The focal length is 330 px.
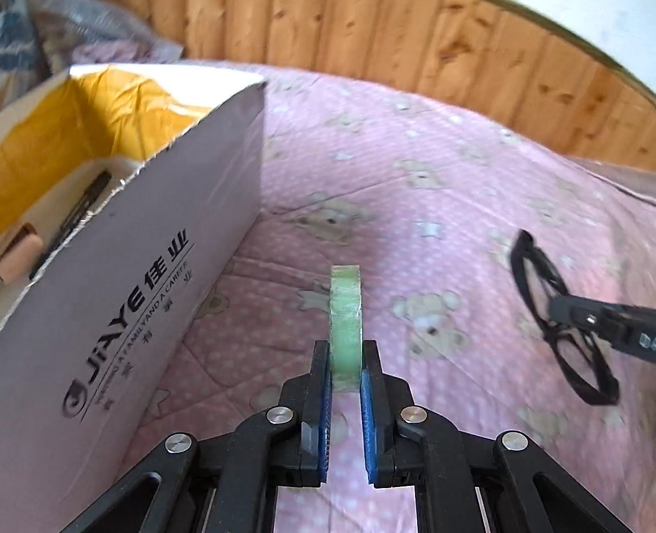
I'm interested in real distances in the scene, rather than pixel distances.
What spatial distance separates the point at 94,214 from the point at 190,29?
613 millimetres

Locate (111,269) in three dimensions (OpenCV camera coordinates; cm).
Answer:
(-8.2, 0.1, 10.6)

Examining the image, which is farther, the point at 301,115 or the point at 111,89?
the point at 301,115

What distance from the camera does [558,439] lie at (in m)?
0.176

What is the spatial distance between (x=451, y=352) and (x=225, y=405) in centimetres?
15.4

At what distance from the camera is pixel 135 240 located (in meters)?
0.117

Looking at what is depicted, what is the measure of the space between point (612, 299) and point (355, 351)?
332 mm

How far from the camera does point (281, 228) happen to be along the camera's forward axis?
0.270 meters

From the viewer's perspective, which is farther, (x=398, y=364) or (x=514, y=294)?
(x=514, y=294)

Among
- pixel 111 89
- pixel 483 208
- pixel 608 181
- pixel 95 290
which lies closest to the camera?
pixel 95 290

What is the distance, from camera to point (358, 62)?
19.10 inches

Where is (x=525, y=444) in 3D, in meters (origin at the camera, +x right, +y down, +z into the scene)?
(0.046, 0.042, 0.059)

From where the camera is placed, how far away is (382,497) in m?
0.152

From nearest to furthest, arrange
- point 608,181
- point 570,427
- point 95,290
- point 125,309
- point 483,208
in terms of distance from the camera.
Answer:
point 95,290 < point 125,309 < point 570,427 < point 483,208 < point 608,181

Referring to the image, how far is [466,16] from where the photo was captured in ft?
1.223

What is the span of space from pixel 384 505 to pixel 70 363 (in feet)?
0.559

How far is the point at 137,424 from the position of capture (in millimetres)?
153

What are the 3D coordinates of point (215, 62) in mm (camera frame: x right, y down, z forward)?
(-215, -381, 509)

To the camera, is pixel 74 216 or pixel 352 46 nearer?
pixel 74 216

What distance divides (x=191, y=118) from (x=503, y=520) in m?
0.277

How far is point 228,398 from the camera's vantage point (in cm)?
17.9

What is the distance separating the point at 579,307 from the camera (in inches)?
6.45

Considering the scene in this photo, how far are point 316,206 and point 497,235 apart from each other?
0.185m
